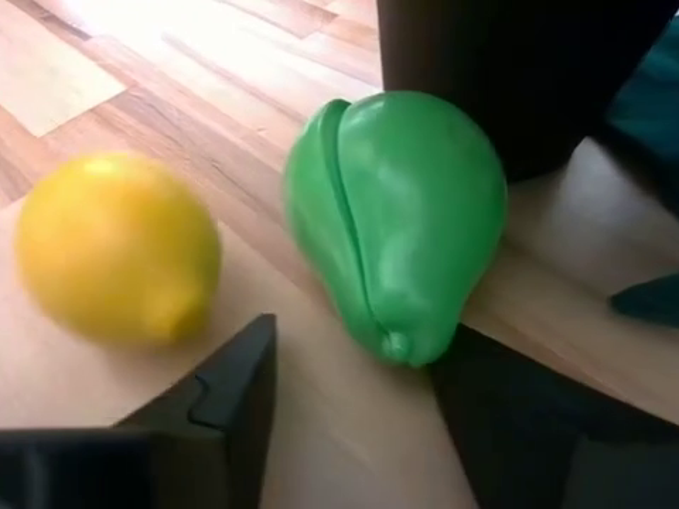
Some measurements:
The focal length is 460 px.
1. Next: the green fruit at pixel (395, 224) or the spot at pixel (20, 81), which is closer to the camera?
green fruit at pixel (395, 224)
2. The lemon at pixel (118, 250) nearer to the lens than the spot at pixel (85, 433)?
No
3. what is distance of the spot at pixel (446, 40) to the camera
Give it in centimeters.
10.9
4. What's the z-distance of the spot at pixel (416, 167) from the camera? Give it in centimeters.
8.8
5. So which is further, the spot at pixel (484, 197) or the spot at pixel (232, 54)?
spot at pixel (232, 54)
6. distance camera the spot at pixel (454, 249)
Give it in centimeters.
8.5
